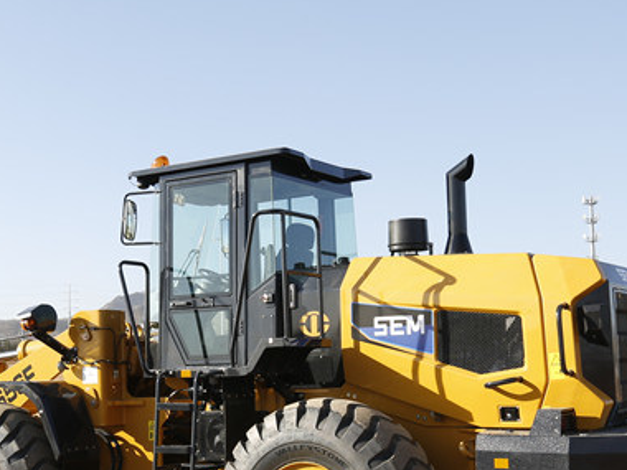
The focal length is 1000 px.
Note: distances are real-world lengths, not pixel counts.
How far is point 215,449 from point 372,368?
115 cm

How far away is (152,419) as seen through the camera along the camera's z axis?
22.5ft

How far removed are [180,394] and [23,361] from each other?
55.8 inches

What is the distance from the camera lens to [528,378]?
5.61 m

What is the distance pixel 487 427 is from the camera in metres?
5.71

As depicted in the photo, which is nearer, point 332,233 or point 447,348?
point 447,348

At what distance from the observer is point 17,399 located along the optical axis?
6966mm

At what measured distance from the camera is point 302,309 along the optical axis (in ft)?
21.0

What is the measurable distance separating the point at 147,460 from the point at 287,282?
1.66 m

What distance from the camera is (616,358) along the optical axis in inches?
229

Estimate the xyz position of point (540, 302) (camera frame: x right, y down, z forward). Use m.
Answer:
(1.23, 0.38, 5.64)

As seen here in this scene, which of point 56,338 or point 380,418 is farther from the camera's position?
point 56,338

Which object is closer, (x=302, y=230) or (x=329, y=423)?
(x=329, y=423)

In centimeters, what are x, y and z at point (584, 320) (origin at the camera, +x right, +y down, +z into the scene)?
(148, 49, 568)

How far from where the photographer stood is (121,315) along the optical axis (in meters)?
7.12

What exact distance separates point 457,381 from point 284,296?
124 cm

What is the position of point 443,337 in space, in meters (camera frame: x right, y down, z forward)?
(0.74, 0.60, 5.87)

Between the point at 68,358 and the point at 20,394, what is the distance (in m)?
0.43

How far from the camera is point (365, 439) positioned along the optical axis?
17.2ft

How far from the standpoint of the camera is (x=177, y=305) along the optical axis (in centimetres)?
673

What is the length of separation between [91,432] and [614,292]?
3.47 meters
